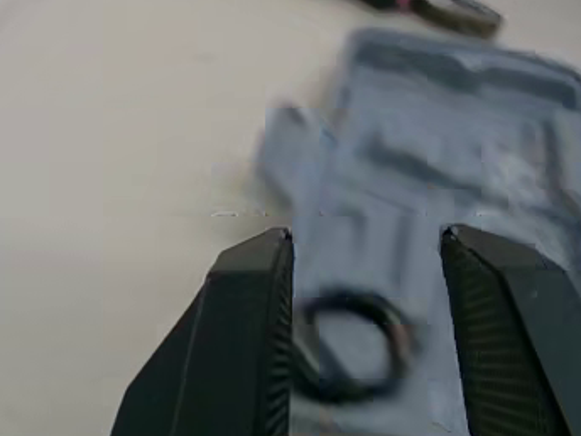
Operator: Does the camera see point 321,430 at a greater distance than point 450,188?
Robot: No
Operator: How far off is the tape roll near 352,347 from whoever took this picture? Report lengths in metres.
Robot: 0.224
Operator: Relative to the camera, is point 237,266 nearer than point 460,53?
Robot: Yes
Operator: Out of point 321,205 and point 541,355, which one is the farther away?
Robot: point 321,205
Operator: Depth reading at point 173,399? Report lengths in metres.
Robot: 0.066
